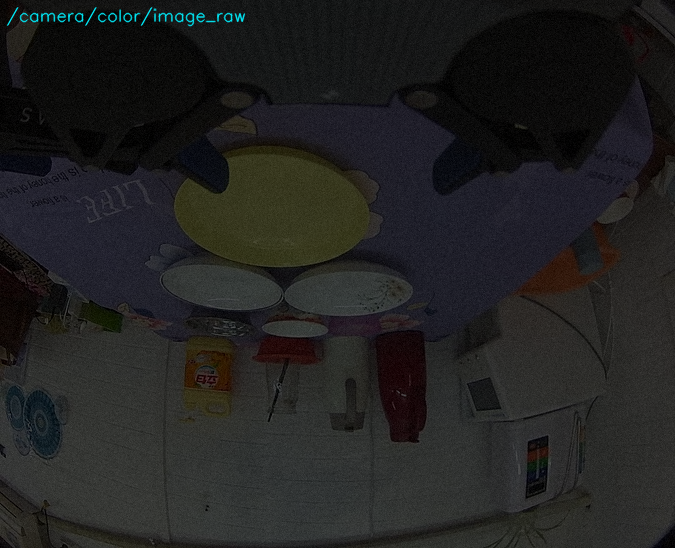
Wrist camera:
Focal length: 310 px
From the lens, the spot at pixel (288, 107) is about 187 millimeters away.
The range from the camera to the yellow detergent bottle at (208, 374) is 802 millimeters.
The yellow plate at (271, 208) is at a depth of 291 millimeters.
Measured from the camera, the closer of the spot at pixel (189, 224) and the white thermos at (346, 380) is the spot at pixel (189, 224).
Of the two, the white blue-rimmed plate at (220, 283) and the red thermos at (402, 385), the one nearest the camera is the white blue-rimmed plate.
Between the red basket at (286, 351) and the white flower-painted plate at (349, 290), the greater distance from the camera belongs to the red basket.
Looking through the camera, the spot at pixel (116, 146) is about 68 millimeters away.
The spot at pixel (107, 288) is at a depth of 488 millimeters.
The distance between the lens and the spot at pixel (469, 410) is 833 millimeters.
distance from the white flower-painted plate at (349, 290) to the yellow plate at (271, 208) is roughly 223 millimeters
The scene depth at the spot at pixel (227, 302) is 486 millimeters.
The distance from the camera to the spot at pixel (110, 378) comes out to 887 millimeters.
